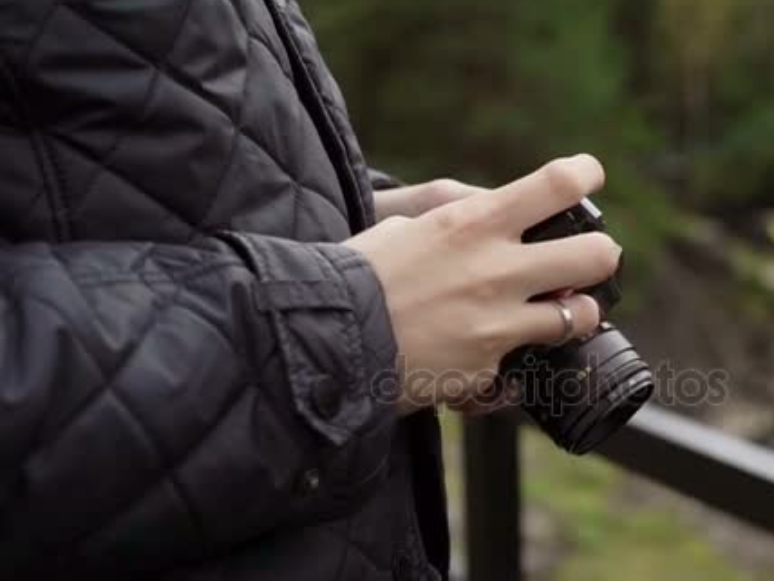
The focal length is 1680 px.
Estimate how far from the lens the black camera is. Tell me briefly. Roughly 777 mm from the viewpoint.
